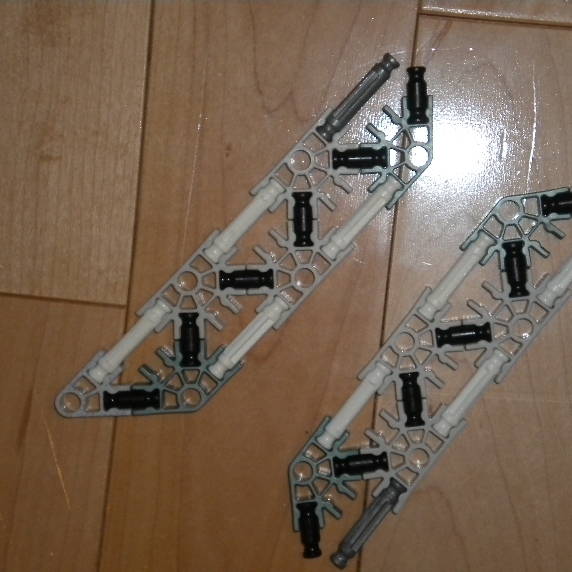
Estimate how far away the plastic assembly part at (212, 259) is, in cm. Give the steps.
Edge pixels: (423, 66), (93, 416)
Real size ≈ 15.2 cm
Apparent size = √((423 - 93)² + (416 - 66)²) = 481 px
Focal length ≈ 1500 px
Distance from the camera = focal length × real size / apparent size = 1500 × 15.2 / 481 = 47.4 cm
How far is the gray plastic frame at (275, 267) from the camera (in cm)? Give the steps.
Edge pixels: (421, 68), (91, 417)
Real size ≈ 15.2 cm
Apparent size = √((421 - 91)² + (417 - 68)²) = 480 px
Distance from the camera = focal length × real size / apparent size = 1500 × 15.2 / 480 = 47.5 cm
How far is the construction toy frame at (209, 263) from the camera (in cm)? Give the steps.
Edge pixels: (423, 67), (92, 415)
Real size ≈ 15.2 cm
Apparent size = √((423 - 92)² + (415 - 67)²) = 480 px
Distance from the camera = focal length × real size / apparent size = 1500 × 15.2 / 480 = 47.5 cm
